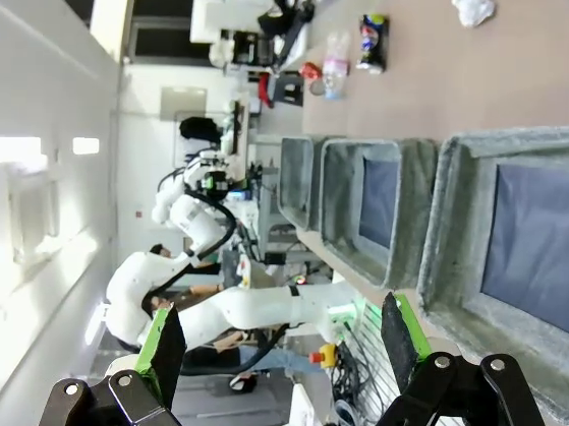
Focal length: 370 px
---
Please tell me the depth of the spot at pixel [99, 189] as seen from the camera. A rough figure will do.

About 16 ft.

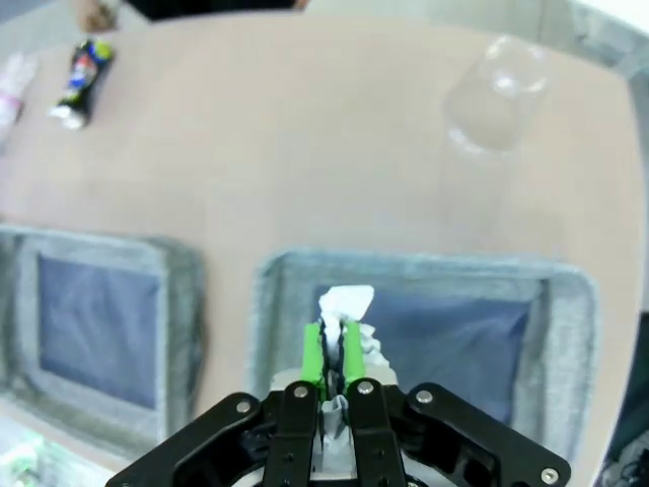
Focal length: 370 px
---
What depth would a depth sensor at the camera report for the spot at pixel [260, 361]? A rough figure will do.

About 1 ft.

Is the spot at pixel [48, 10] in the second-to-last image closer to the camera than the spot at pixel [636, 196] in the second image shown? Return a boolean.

False

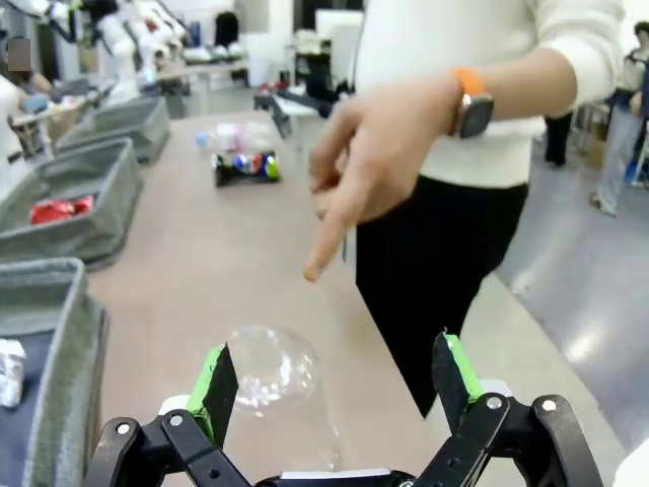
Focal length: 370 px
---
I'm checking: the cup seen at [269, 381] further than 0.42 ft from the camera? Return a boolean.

True

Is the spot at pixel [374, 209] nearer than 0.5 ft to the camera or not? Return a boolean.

False

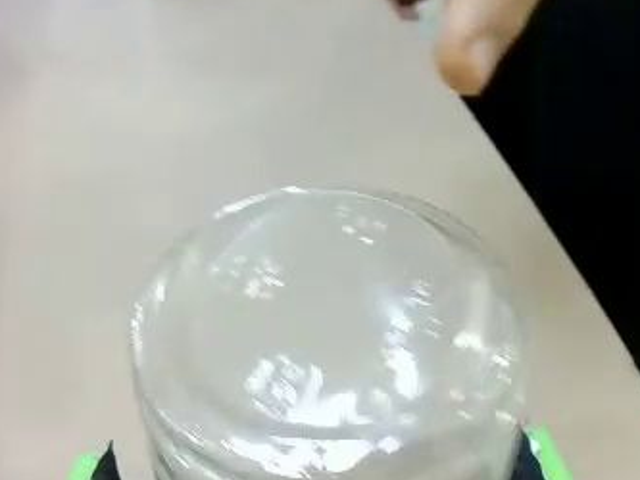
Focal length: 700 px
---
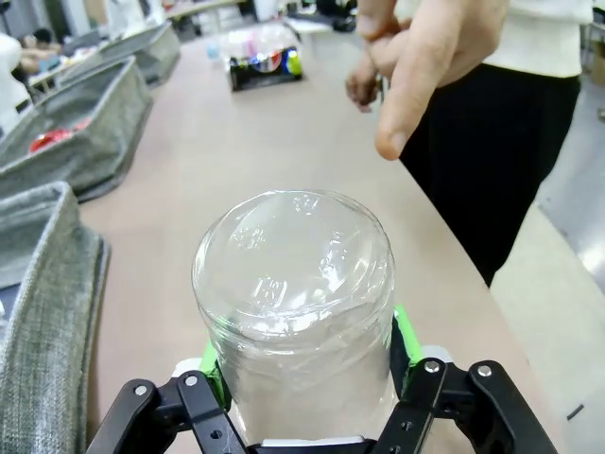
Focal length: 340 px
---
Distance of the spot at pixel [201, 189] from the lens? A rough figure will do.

About 1 ft.

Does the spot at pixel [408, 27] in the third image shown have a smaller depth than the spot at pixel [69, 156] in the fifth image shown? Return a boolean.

False

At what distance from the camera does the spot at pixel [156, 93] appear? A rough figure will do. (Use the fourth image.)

About 1 ft.

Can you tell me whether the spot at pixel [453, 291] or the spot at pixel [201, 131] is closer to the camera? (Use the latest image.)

The spot at pixel [453, 291].

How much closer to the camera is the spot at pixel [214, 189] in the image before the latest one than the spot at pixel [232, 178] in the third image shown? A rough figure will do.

1 ft.

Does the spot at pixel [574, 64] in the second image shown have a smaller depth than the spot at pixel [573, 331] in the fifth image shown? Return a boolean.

True

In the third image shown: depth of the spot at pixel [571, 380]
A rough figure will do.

About 4 ft.

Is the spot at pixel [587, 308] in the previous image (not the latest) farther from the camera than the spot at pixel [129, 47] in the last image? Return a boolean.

False

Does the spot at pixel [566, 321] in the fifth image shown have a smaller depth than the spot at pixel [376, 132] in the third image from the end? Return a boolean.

False

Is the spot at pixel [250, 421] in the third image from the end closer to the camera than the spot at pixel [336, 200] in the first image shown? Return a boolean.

True

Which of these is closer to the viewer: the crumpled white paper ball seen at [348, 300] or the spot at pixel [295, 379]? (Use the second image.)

The spot at pixel [295, 379].

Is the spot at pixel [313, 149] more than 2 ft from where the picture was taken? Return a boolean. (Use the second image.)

False

